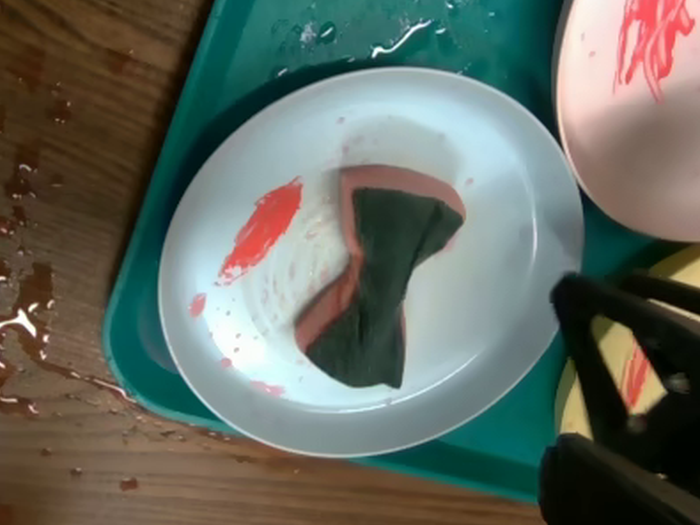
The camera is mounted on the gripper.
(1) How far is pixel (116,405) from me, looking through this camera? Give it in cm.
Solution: 27.1
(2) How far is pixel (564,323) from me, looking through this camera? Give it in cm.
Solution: 25.2
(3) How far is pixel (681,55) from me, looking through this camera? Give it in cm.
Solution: 25.7
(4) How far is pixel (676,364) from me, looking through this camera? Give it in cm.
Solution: 20.7
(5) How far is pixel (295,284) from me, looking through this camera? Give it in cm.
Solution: 26.2
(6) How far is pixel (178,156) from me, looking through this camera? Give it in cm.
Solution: 21.9
